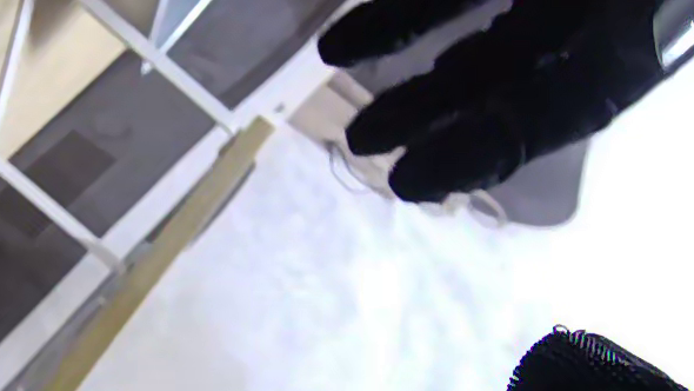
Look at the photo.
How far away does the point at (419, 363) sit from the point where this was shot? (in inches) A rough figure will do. About 26 in
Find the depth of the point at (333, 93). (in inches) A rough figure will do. About 31 in
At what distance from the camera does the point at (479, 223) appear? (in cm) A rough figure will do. About 79 cm
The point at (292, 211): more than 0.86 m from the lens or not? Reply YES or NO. NO
